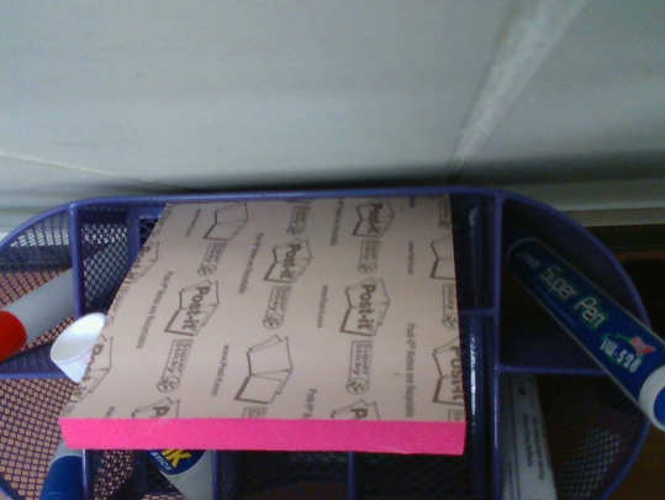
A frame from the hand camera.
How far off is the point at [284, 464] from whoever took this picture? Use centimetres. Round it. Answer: Approx. 28 cm
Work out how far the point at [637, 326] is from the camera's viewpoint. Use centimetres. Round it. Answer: Approx. 20 cm
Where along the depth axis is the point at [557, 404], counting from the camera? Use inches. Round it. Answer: Approx. 11 in
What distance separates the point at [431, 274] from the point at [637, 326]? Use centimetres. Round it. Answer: Approx. 6 cm
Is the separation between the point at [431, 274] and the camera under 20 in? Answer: Yep
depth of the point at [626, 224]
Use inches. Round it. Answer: Approx. 13 in
